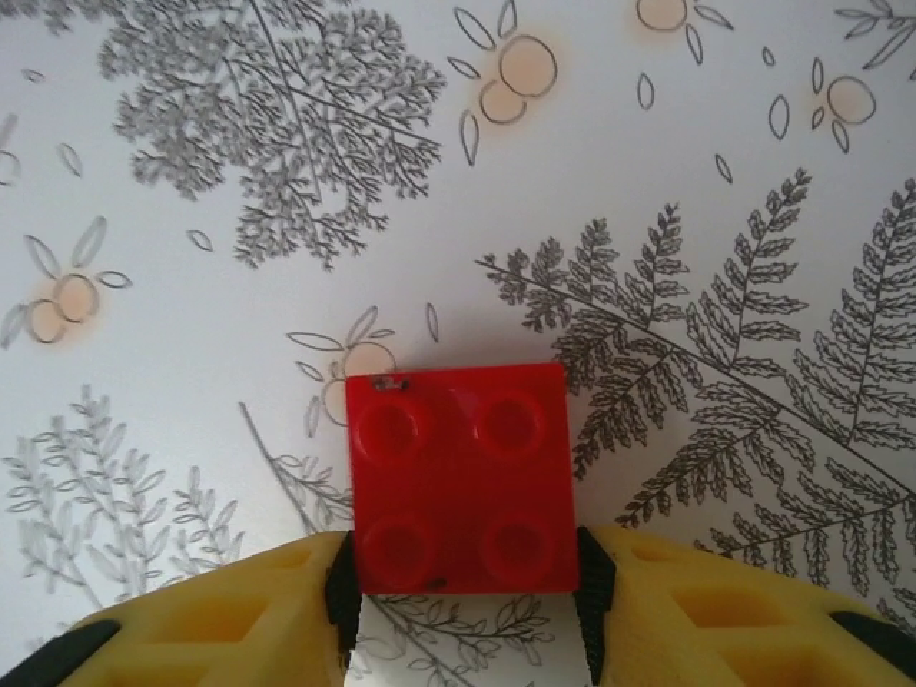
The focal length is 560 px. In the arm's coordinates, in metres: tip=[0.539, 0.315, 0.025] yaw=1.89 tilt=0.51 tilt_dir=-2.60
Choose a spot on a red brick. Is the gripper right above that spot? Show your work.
Red brick: at (461, 475)
Where the gripper would land: (469, 556)
Offset right in the picture: about 0.001 m
Offset up in the picture: about 0.015 m
Picture right, in the arm's axes = (cos(yaw), sin(yaw)) = (cos(1.89), sin(1.89)) = (-0.314, 0.949)
Picture up, in the arm's axes = (-sin(yaw), cos(yaw)) = (-0.949, -0.314)
Move = offset right * picture right + offset up * picture up = 0.001 * (-0.314, 0.949) + 0.015 * (-0.949, -0.314) = (-0.015, -0.004) m
Target = tip + move = (0.539, 0.315) + (-0.015, -0.004) = (0.524, 0.311) m
Distance to move = sqrt((-0.015)^2 + (-0.004)^2) = 0.016 m
Lined up (within 0.02 m)? 0.016 < 0.02, so yes
